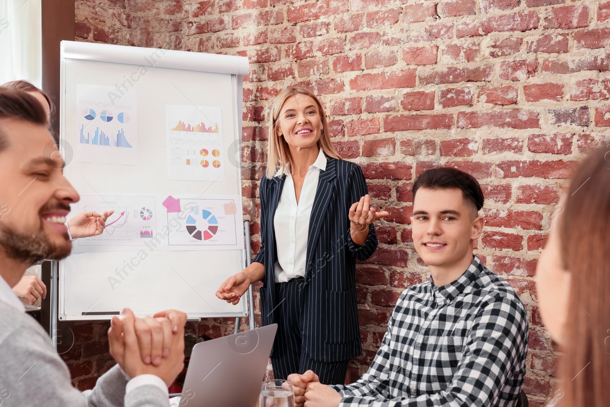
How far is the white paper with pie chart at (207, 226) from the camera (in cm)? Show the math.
Opposite edges: (166, 223), (241, 223)
Actual span ~ 34.7 cm
Apparent span = 241 - 166 = 75 px
Focal length ~ 580 px
Depth = focal length * actual span / apparent span = 580 * 34.7 / 75 = 268.3 cm
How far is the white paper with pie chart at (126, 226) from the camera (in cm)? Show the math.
Opposite edges: (70, 215), (156, 215)
Actual span ~ 37.8 cm
Apparent span = 156 - 70 = 86 px
Depth = focal length * actual span / apparent span = 580 * 37.8 / 86 = 254.9 cm
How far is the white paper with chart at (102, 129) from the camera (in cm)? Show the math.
Opposite edges: (104, 86), (104, 163)
Actual span ~ 34.5 cm
Apparent span = 163 - 86 = 77 px
Depth = focal length * actual span / apparent span = 580 * 34.5 / 77 = 259.9 cm
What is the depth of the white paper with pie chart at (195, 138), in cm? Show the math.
Opposite edges: (195, 106), (195, 180)
Actual span ~ 34.6 cm
Apparent span = 180 - 106 = 74 px
Depth = focal length * actual span / apparent span = 580 * 34.6 / 74 = 271.2 cm
